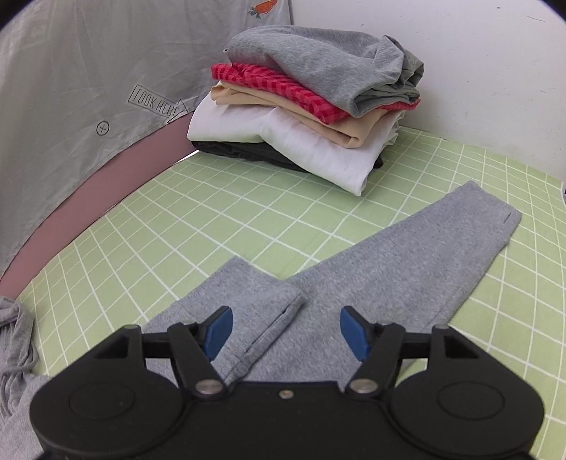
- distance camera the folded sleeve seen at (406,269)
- roughly 0.228 meters
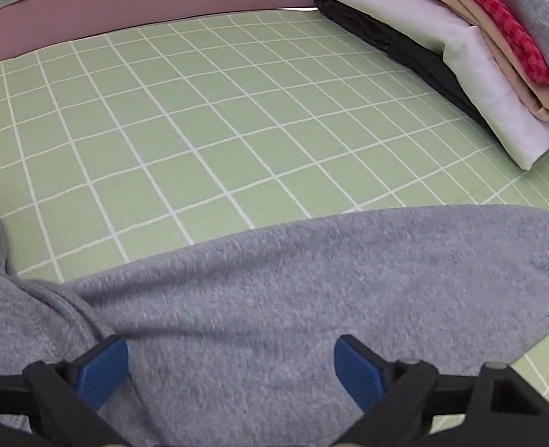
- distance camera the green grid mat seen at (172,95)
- roughly 0.314 meters
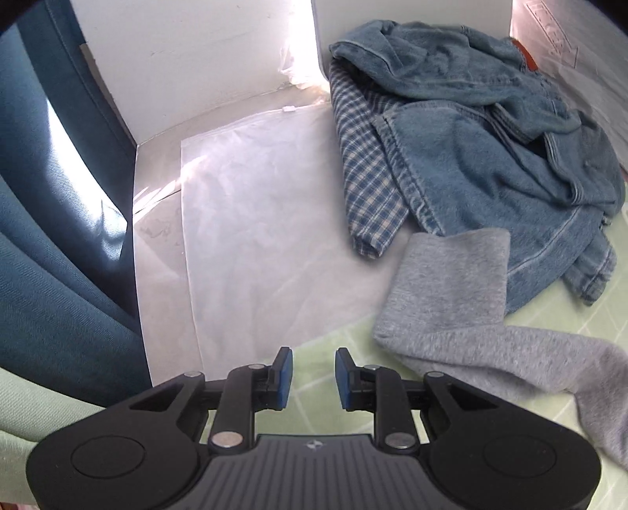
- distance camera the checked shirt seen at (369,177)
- roughly 0.214 meters
